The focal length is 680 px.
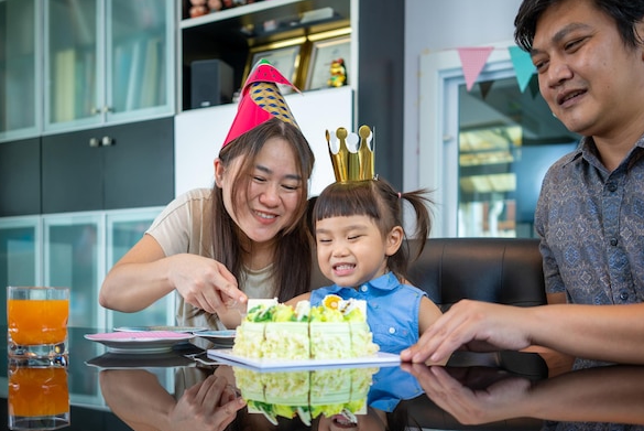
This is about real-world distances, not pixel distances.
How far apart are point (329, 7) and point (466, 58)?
0.68 metres

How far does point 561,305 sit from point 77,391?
24.1 inches

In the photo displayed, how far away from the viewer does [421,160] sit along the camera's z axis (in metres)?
3.24

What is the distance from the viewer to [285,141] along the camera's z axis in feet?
5.08

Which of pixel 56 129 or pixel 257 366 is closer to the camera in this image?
pixel 257 366

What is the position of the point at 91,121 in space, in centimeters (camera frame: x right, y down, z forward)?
(-131, -53, 387)

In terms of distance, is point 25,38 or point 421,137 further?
point 25,38

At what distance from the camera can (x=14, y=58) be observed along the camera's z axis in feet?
14.1

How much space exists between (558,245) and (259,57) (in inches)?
99.8

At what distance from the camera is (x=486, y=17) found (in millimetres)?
3122

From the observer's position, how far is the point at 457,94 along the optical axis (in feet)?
10.7

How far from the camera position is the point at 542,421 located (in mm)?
532

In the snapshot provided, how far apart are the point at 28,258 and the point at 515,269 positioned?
337cm

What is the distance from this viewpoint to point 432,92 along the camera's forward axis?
127 inches

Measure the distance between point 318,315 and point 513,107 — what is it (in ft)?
8.40

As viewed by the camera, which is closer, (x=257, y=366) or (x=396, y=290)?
(x=257, y=366)

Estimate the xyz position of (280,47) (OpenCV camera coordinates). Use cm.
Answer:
(-22, -88, 359)

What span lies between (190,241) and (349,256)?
0.49 m

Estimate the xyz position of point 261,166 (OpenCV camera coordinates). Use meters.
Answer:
(-0.13, -0.11, 1.51)

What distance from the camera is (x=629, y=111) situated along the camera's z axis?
130 cm

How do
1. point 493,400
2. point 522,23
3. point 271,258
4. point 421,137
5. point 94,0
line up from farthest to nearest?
1. point 94,0
2. point 421,137
3. point 271,258
4. point 522,23
5. point 493,400

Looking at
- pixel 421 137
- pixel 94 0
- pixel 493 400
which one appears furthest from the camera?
pixel 94 0

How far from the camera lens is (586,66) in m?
1.25
